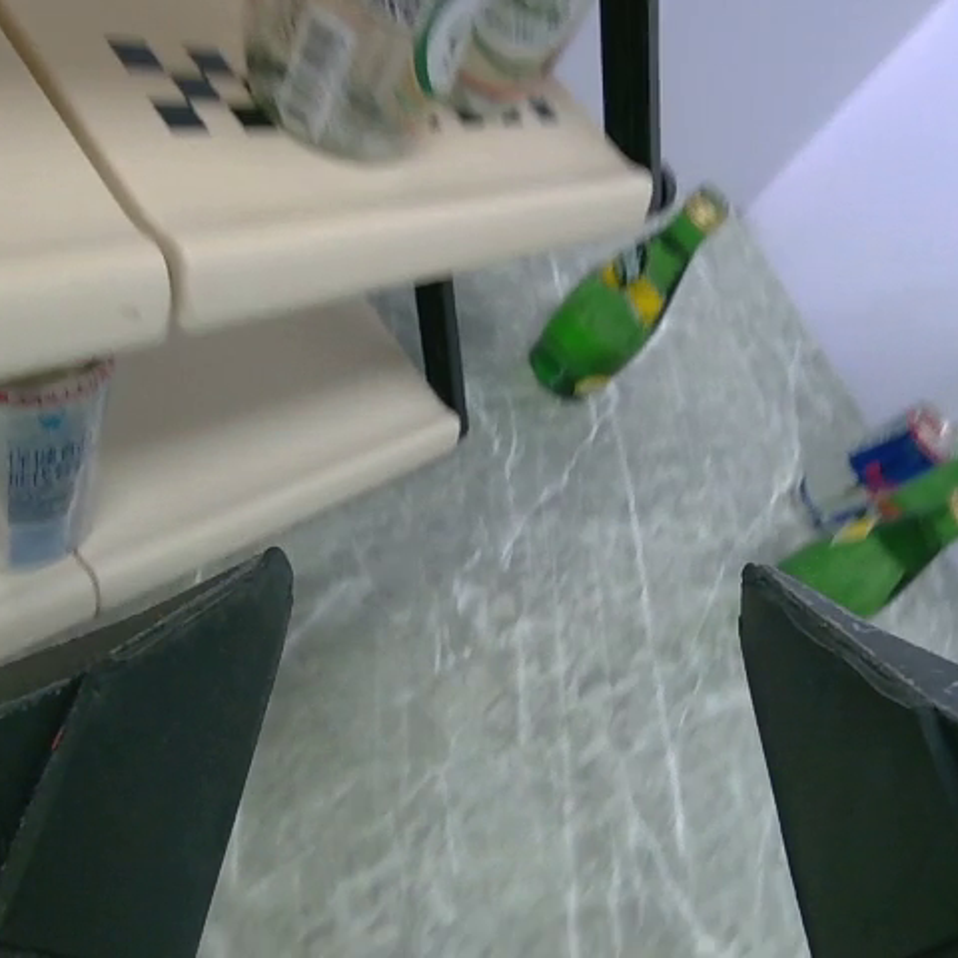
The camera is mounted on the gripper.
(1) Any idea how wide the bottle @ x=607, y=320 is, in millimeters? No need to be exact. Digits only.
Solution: 55
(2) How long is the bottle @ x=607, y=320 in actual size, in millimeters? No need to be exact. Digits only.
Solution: 186
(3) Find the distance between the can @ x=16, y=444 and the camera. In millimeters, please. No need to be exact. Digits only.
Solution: 252
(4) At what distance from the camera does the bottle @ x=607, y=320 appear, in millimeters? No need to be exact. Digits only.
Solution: 546
